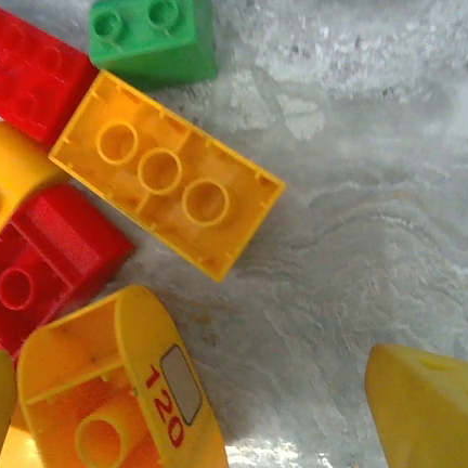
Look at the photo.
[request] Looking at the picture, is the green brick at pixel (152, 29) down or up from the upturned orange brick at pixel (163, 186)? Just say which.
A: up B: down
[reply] A
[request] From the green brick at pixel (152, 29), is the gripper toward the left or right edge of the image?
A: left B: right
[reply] B
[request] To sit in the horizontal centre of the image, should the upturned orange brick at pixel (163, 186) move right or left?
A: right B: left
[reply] A
